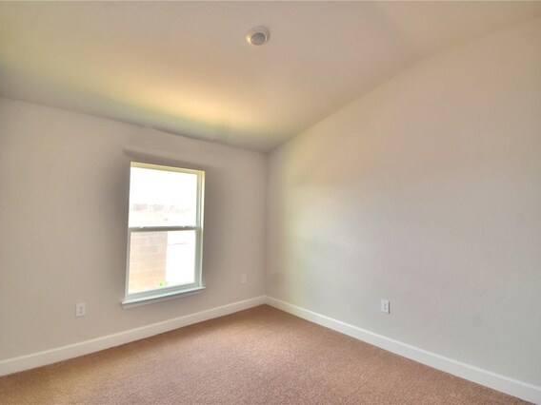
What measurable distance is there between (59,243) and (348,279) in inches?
109

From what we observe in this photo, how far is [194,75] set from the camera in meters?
2.31

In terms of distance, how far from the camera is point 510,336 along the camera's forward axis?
76.1 inches

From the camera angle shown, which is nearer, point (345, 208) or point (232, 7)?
point (232, 7)

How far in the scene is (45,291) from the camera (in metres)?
2.43

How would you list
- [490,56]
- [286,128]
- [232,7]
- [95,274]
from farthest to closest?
[286,128]
[95,274]
[490,56]
[232,7]

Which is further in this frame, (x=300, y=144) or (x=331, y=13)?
(x=300, y=144)

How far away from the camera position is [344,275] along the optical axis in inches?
119

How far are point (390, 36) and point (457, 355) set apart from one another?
8.52 feet

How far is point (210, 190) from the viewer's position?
11.6 feet

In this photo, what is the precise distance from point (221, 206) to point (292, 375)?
6.90 feet

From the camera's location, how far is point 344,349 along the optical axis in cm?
263

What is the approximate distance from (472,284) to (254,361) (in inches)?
75.1

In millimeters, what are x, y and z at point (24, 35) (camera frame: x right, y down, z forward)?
(-1521, -1037, 1790)

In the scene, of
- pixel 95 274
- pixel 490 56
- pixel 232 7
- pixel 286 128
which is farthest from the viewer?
pixel 286 128

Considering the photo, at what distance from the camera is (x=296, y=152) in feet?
12.1

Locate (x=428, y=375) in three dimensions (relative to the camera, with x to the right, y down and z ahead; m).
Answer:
(1.27, 1.39, 2.18)

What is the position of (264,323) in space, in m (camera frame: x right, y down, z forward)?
(-0.07, 1.43, 3.28)

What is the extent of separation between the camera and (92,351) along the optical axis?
2.61 meters

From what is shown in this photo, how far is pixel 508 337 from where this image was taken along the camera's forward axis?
6.37 ft

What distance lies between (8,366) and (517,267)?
3930 mm

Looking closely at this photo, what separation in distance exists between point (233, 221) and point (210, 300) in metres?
1.04

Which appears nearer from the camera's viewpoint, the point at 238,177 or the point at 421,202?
the point at 421,202
